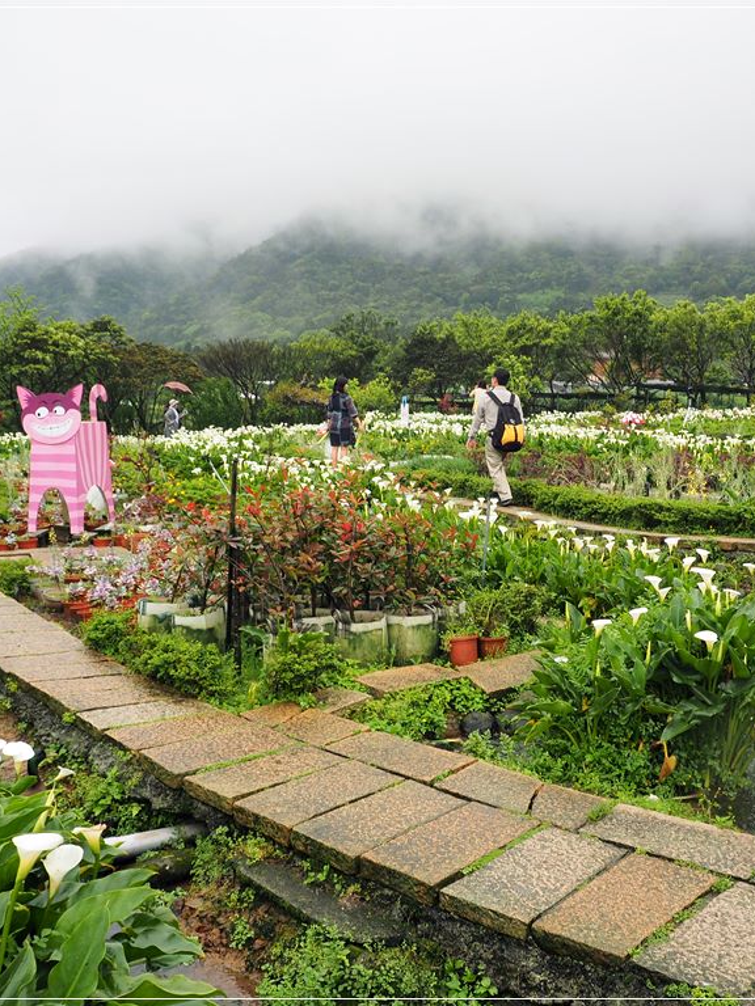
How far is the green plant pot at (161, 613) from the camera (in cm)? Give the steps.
Opposite edges: (137, 605), (194, 611)
Physical span ≈ 34.1 cm
Span in pixels = √((194 − 137)² + (611 − 605)²) = 57 px
Focal length ≈ 840 px
Depth = focal length × physical span / span in pixels = 840 × 34.1 / 57 = 502.5 cm
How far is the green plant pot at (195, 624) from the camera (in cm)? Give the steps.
Opposite edges: (172, 626), (225, 626)
Physical span ≈ 30.9 cm
Span in pixels = 225 − 172 = 53 px
Depth = focal length × physical span / span in pixels = 840 × 30.9 / 53 = 489.7 cm
